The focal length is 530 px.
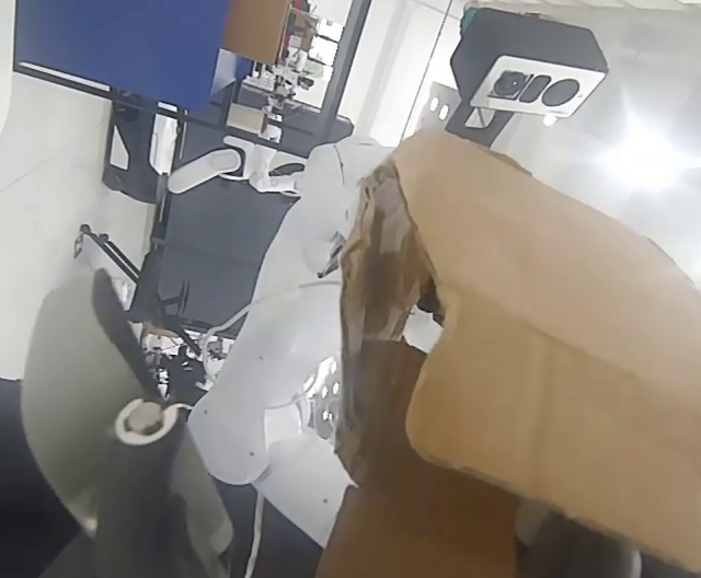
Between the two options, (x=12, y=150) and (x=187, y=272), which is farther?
(x=187, y=272)

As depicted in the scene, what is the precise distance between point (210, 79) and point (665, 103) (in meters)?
6.84

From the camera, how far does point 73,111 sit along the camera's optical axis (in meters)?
2.53

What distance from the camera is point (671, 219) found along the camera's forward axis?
5.66m

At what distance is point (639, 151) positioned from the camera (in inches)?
240.56

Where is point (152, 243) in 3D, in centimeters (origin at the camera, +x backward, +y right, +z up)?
(-398.1, -148.0, 34.1)

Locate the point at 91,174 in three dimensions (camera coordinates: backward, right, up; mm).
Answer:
(-3000, -1461, 646)

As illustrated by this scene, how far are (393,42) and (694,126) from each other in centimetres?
388.6

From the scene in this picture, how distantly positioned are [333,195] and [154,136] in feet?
9.86

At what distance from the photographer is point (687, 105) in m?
5.71

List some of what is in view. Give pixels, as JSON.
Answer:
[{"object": "carton", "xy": [569, 357]}]

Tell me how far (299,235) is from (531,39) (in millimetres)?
221

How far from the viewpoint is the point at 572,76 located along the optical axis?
240mm

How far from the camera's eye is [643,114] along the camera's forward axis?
20.153 ft

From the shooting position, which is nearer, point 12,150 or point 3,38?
point 3,38

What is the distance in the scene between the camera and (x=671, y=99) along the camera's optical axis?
586.2cm

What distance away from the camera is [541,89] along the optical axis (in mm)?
246
